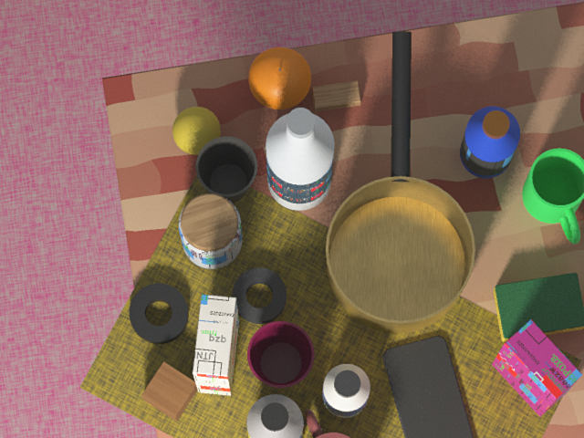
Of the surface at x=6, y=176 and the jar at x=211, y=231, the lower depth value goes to the jar at x=211, y=231.
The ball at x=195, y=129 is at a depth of 2.96 m.
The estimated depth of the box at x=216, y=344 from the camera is 2.79 m.
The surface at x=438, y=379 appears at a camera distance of 2.95 m.
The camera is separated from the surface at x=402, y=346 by 2.96 m.
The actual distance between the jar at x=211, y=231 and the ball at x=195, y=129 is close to 0.15 m.
